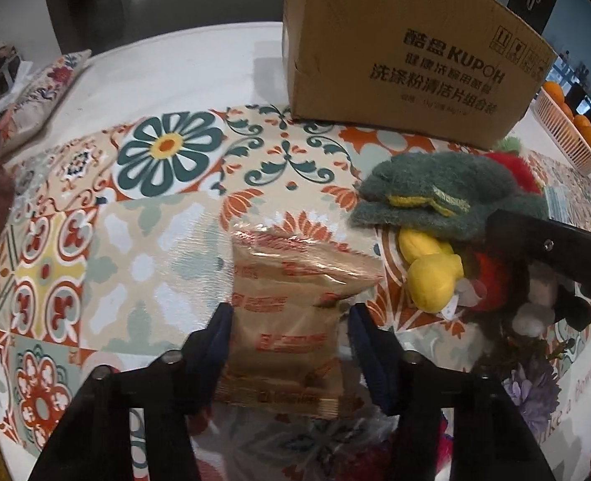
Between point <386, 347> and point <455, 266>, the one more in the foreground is point <386, 347>.
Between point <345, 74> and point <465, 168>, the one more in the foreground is point <465, 168>.
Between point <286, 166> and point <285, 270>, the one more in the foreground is point <285, 270>.
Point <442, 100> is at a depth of 16.3cm.
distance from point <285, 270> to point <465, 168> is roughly 11.4cm
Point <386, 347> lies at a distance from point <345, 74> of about 16.8cm.
